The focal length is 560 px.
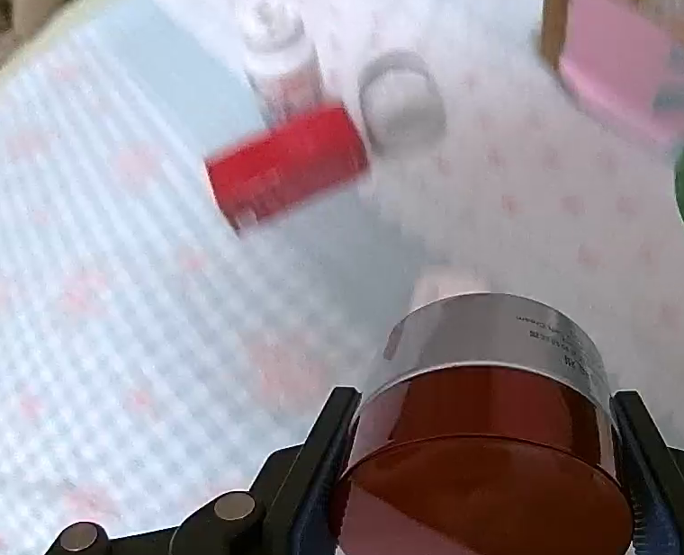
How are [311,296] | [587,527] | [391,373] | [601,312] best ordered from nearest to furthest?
[587,527]
[391,373]
[601,312]
[311,296]

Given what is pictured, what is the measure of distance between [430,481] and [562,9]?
1.137 ft

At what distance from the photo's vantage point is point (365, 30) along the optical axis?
454 mm

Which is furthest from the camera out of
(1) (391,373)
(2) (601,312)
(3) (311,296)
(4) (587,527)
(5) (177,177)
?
(5) (177,177)

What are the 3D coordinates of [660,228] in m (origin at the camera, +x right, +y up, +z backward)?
(0.199, 0.032, -0.306)

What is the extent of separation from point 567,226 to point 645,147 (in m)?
0.09

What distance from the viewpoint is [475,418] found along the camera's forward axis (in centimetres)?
8.2

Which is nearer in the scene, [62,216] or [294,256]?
[294,256]

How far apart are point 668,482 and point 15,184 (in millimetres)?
556

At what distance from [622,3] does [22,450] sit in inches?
19.29

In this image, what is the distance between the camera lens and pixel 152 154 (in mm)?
434

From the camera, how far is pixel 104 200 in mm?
423

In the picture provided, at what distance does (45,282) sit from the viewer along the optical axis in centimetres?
39.8

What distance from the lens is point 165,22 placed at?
534 mm

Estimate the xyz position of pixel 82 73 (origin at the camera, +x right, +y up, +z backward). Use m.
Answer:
(-0.295, 0.213, -0.528)

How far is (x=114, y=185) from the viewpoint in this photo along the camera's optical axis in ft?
1.40

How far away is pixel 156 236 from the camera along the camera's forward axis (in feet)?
1.28

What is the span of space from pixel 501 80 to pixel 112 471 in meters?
0.39

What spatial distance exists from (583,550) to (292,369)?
0.25 m

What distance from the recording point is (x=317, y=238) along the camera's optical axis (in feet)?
1.18

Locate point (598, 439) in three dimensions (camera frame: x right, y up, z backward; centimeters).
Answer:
(4.1, -2.7, -8.2)

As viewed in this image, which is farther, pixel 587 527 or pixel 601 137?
pixel 601 137

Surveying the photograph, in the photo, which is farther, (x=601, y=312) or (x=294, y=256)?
(x=294, y=256)
